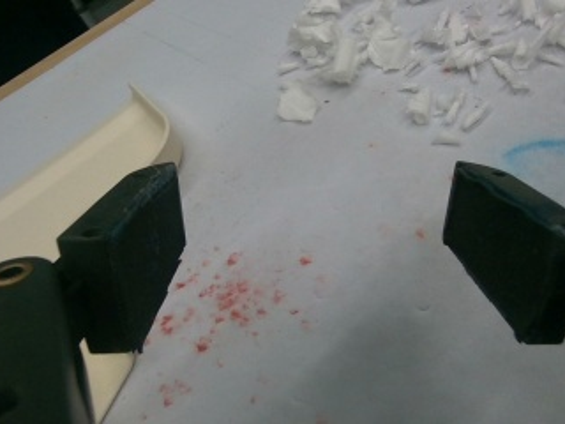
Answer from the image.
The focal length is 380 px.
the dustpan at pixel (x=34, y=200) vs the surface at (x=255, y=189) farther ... The dustpan at pixel (x=34, y=200).
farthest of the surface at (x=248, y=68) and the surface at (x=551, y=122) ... The surface at (x=248, y=68).
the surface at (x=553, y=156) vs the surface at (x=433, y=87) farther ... The surface at (x=433, y=87).
